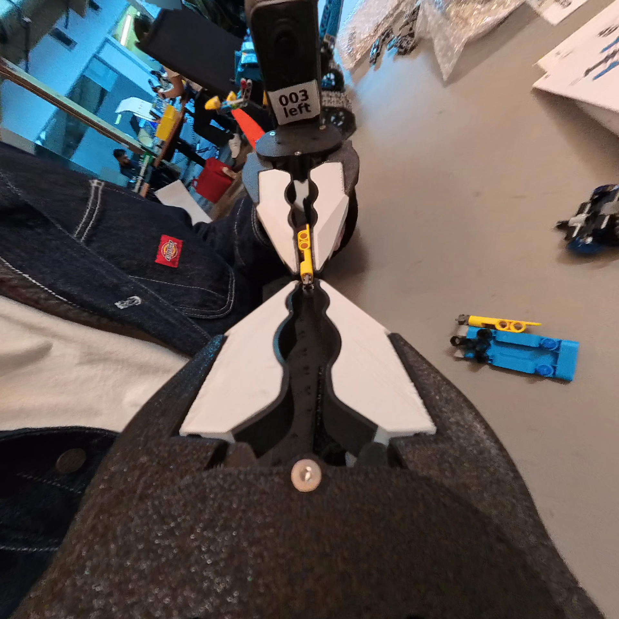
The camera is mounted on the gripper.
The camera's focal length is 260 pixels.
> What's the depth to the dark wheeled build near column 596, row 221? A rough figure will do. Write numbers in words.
One hundred fifty millimetres.
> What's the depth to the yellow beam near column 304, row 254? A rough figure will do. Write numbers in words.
One hundred fifty-eight millimetres.
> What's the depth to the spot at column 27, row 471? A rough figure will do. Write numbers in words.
One hundred sixty-seven millimetres.
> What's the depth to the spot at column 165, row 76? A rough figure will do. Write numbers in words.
Two thousand seven hundred seventy-six millimetres.
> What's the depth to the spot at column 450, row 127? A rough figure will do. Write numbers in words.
Two hundred sixty-seven millimetres.
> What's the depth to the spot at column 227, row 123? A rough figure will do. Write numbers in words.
Three thousand one hundred thirty millimetres.
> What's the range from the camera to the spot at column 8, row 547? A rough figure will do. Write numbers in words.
One hundred fifty millimetres.
